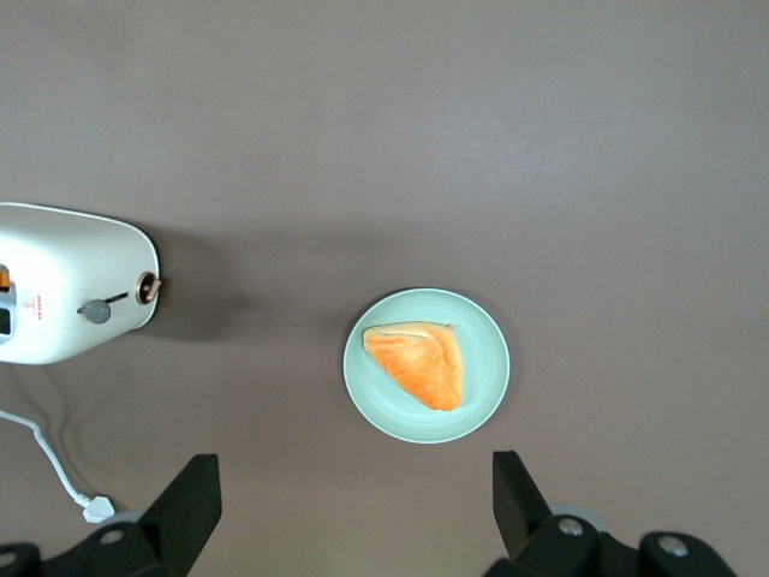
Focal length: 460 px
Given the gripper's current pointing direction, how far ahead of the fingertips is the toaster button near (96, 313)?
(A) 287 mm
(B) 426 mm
A
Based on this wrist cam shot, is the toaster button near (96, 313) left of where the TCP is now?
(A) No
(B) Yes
B
